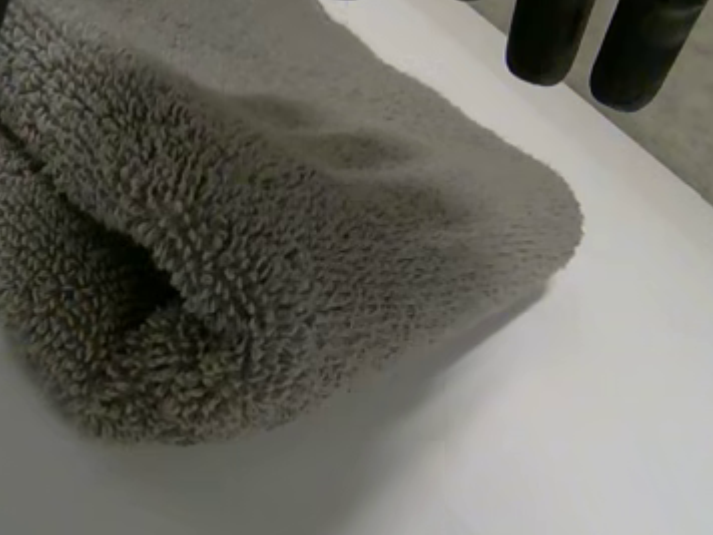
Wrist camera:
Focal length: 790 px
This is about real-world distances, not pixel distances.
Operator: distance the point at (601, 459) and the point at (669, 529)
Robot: 2.5 cm.
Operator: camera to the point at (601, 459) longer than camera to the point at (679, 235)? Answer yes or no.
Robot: No.
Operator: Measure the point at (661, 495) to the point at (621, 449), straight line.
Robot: 1.7 cm.
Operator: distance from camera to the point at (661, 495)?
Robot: 23.4 cm.
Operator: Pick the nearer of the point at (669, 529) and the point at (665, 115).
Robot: The point at (669, 529).
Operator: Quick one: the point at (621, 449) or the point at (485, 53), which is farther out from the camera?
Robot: The point at (485, 53).
